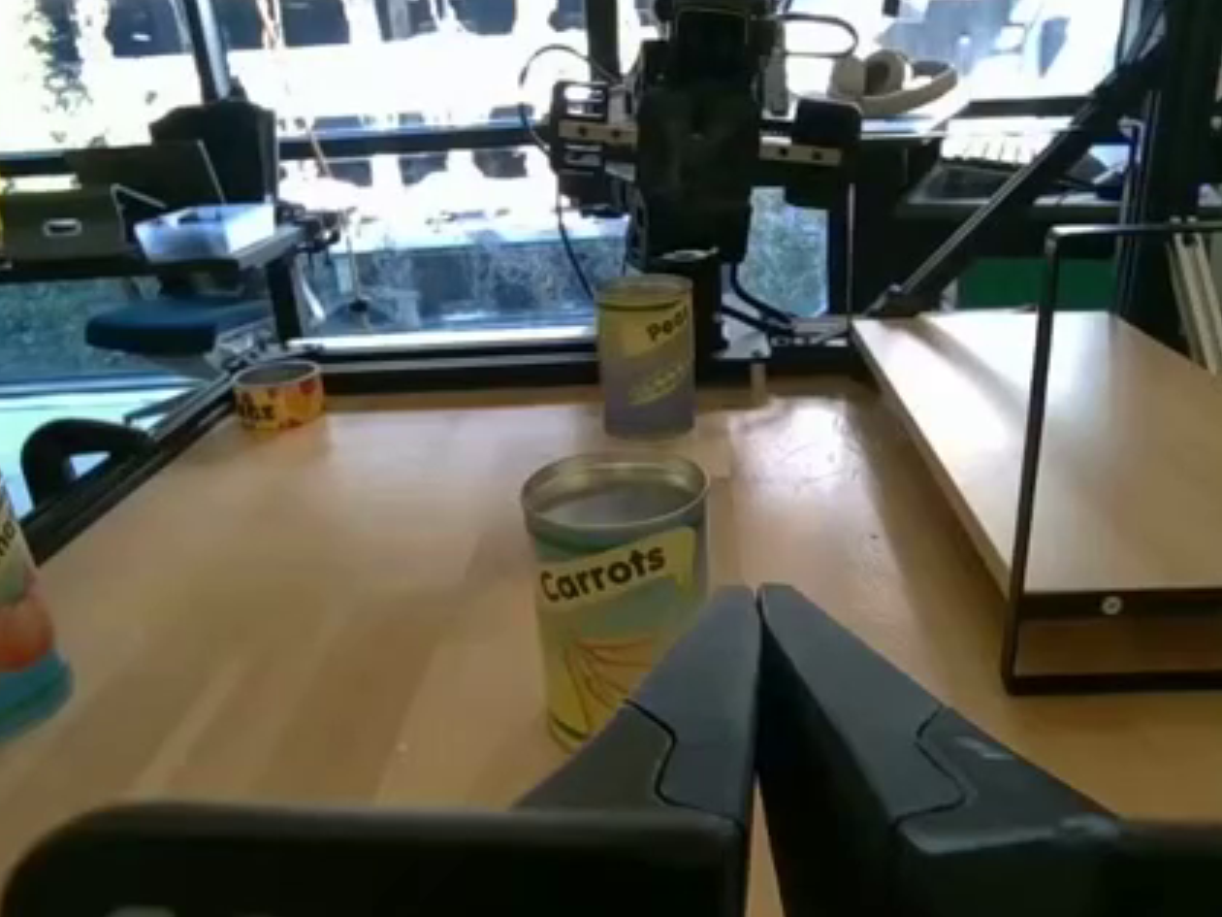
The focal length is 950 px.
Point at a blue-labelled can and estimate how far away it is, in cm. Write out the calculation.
Position in the image: (641, 304)
Opposite edges: (645, 275), (645, 435)
Size in pixels = 435 - 275 = 160 px
Actual size ≈ 10.7 cm
Depth = focal length × actual size / size in pixels = 950 × 10.7 / 160 = 63.5 cm
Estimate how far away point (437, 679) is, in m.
0.401
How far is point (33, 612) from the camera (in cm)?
38.5
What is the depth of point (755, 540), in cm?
49.9
